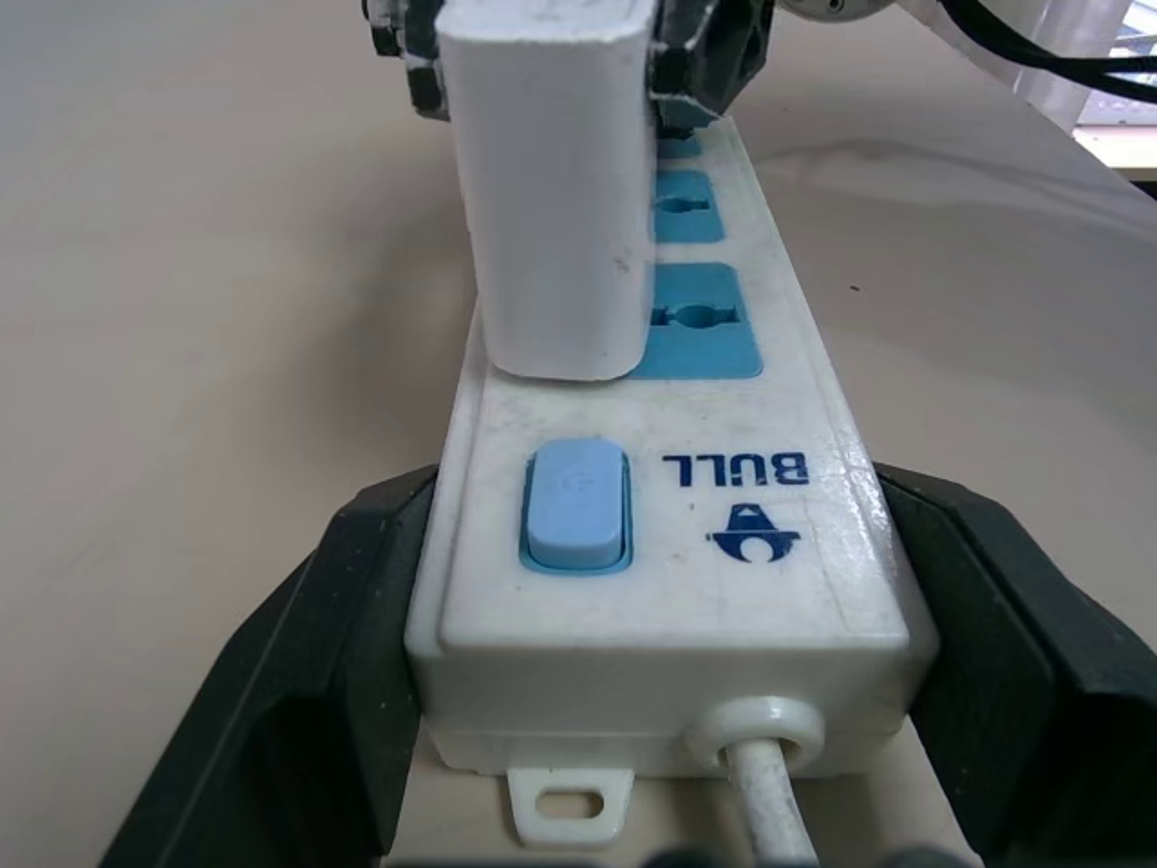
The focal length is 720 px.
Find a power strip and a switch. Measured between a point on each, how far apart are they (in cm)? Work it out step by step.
Power strip: at (677, 543), depth ~ 8.2 cm
Switch: at (579, 505), depth ~ 8.3 cm
Difference across the image ~ 1.2 cm
Depth difference = 8.3 - 8.2 = 0.1 cm
Straight-line distance = sqrt(difference across the image**2 + depth difference**2) = sqrt(1.2**2 + 0.1**2) = 1.2 cm
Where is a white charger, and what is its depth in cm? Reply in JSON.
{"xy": [552, 179], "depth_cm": 7.6}
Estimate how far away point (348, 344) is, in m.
0.159
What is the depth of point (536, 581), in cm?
7.9
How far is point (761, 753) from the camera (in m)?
0.075
